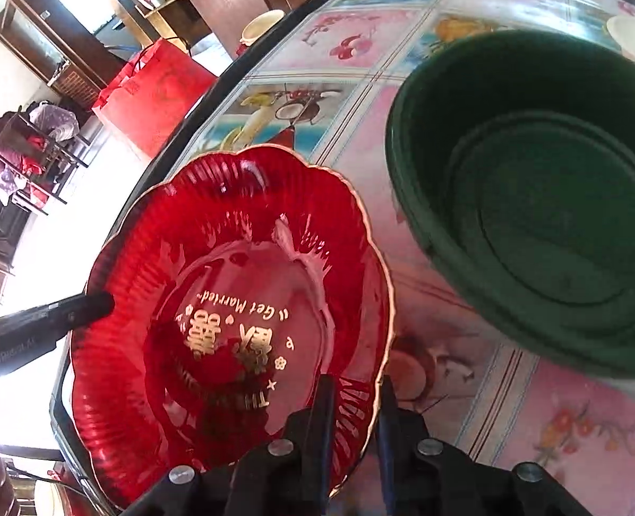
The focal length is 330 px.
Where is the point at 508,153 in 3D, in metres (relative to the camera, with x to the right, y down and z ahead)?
(0.107, -0.064, 0.159)

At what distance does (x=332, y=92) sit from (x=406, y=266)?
0.159 m

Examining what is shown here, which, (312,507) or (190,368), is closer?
(312,507)

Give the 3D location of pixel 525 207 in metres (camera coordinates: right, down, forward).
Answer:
(0.106, -0.029, 0.143)

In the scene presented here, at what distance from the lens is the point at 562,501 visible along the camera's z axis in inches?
1.61

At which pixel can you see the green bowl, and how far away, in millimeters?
[568, 195], 137 millimeters

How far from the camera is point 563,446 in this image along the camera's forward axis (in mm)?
94

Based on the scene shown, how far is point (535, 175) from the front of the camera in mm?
148

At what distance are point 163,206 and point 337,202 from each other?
0.362ft

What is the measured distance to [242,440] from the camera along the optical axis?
5.67 inches

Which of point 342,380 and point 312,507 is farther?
point 342,380

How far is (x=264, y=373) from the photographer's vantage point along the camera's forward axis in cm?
15.6

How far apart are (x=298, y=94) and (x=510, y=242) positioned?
201 mm

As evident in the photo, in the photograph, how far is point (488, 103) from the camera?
0.500 ft

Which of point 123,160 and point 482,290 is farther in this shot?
point 123,160

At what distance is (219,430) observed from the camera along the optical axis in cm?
15.0

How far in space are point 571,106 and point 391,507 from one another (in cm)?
22.6

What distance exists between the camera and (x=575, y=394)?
0.102 meters
